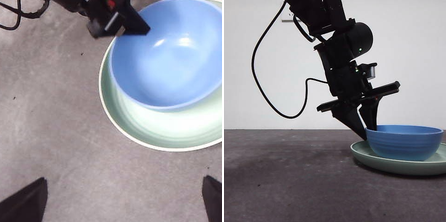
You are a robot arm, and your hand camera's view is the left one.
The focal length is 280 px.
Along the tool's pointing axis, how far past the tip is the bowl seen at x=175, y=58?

Approximately 25.6cm.

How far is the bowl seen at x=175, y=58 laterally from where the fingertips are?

Best guess: 6.5cm to the right.

